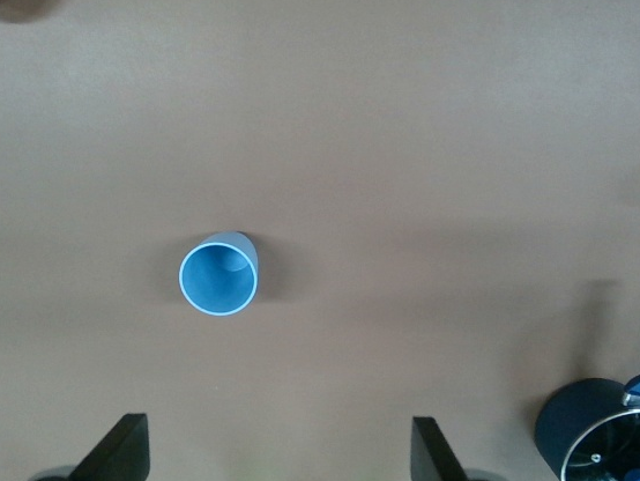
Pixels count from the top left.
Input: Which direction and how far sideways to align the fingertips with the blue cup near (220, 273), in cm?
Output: Best guess: 9.9cm left.
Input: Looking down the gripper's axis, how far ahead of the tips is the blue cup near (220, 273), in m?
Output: Close to 0.383m.
